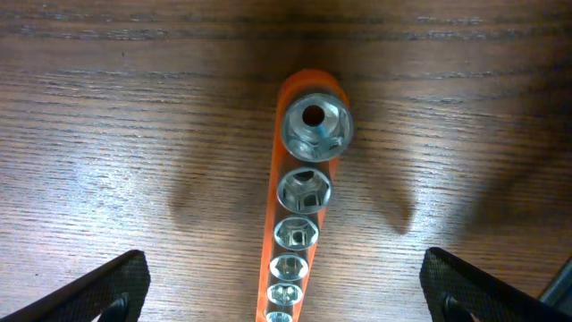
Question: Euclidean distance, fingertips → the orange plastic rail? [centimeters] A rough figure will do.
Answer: The Euclidean distance from the gripper fingertips to the orange plastic rail is 6 cm.

